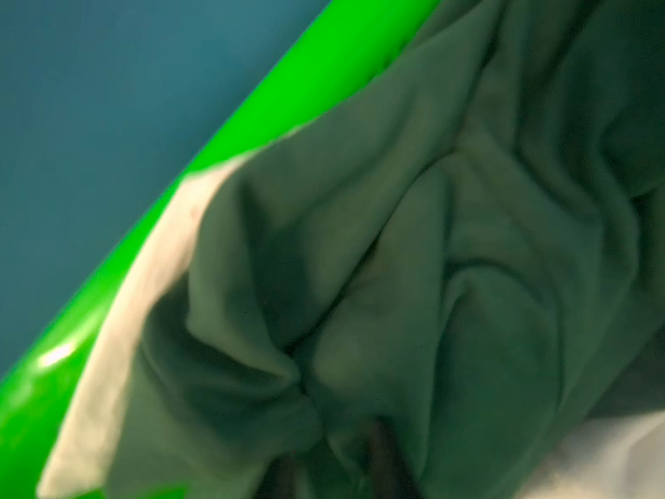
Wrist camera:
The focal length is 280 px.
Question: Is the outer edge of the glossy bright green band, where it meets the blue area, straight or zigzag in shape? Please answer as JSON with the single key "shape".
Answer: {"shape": "straight"}

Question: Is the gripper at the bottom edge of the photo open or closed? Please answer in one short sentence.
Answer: The gripper is open.

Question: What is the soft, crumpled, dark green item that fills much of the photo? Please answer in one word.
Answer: Cloth

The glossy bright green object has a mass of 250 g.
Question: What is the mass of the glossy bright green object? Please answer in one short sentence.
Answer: The glossy bright green object has a mass of 250 g.

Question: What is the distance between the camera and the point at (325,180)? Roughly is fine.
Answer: 95 millimetres.

